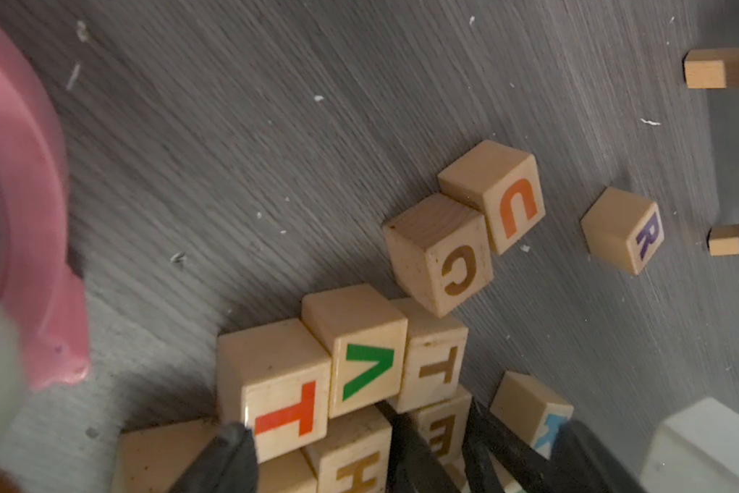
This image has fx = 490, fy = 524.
the block @ (x=491, y=179) depth from viewpoint	0.187 m
the block @ (x=491, y=179) width (real)	0.039 m
